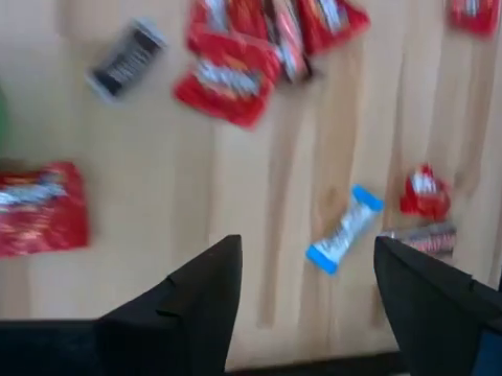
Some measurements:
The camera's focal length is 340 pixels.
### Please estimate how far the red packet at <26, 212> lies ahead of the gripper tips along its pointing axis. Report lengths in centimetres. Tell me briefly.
14.0 cm in the pointing direction.

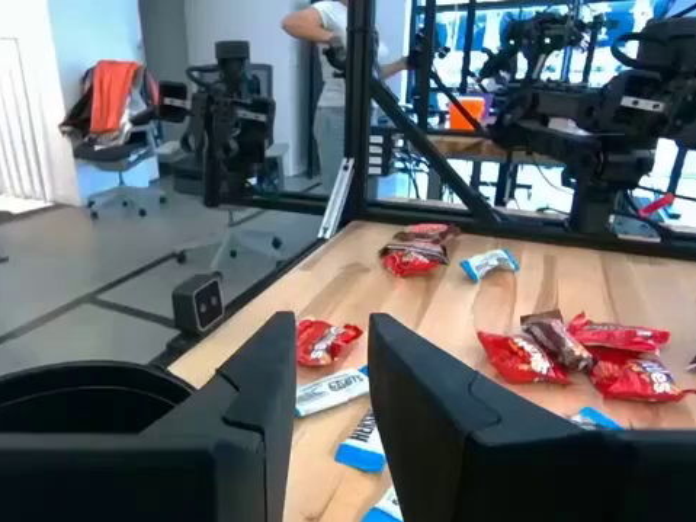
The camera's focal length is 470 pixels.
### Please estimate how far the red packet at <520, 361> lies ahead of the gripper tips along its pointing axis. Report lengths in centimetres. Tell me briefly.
24.1 cm in the pointing direction.

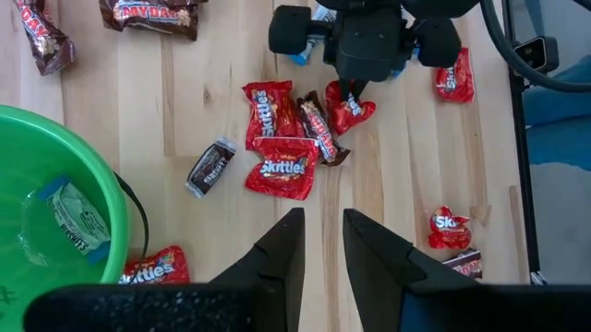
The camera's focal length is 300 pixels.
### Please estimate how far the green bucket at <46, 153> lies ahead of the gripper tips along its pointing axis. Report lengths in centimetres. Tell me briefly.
14.5 cm in the pointing direction.

